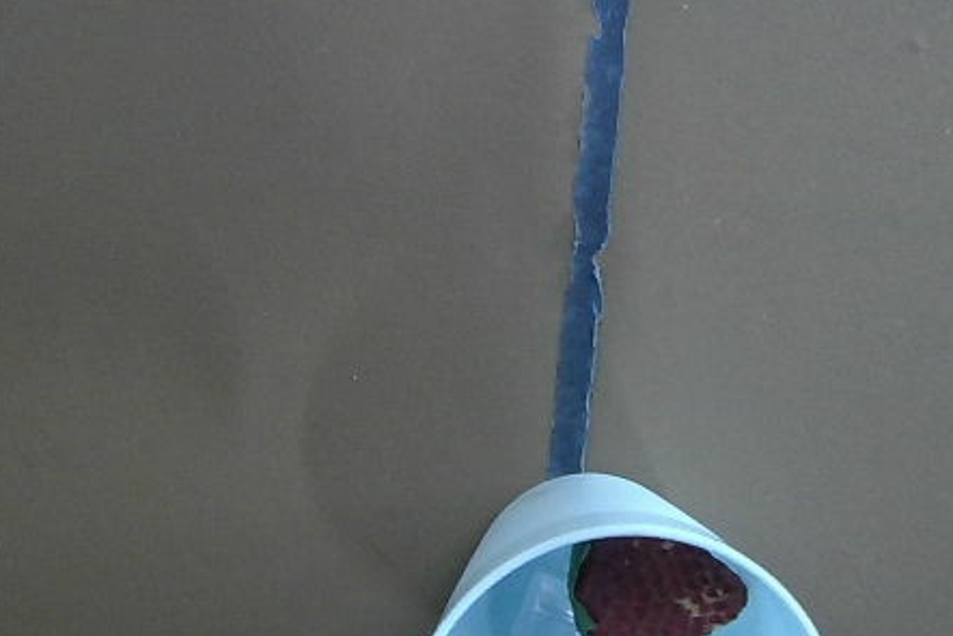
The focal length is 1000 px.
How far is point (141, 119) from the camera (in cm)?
24.4
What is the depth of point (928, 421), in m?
0.259
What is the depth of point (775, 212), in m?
0.255
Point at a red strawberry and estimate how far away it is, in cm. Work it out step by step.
Position in the image: (654, 600)
Edge pixels: (574, 601), (744, 601)
Apparent size = 744 − 574 = 170 px
Real size ≈ 3.7 cm
Distance = focal length × real size ÷ apparent size = 1000 × 3.7 ÷ 170 = 21.8 cm
